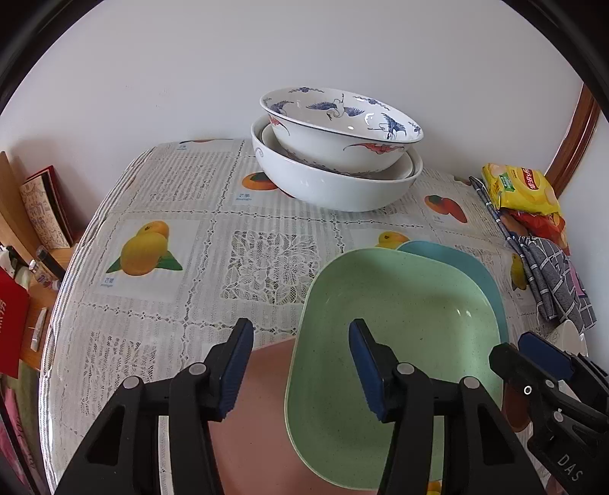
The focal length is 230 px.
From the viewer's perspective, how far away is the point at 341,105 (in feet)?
0.872

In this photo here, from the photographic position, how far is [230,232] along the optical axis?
0.702 ft

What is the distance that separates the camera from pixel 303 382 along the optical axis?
0.112 meters

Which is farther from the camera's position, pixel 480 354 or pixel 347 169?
pixel 347 169

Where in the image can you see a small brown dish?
(512, 407)

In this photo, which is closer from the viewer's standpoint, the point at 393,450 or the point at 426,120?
the point at 393,450

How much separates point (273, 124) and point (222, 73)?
0.549ft

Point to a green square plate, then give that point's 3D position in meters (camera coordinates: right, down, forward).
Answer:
[399,324], at (0.067, 0.040, 0.146)

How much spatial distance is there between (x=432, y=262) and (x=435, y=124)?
32.7cm

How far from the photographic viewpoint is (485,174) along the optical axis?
0.330 metres

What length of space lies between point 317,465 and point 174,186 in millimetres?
300

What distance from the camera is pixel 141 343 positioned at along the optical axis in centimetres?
14.4

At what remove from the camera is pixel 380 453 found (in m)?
0.096

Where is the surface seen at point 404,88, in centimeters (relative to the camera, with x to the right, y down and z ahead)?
(16.3, -27.7, 26.4)

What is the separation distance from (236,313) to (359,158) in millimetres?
163

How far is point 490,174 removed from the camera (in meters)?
0.313

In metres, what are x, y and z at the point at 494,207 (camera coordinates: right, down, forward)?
(0.357, -0.106, 0.313)

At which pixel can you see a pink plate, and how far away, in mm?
[259, 419], 124 mm

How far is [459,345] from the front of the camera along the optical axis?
133mm

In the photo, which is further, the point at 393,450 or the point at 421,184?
the point at 421,184
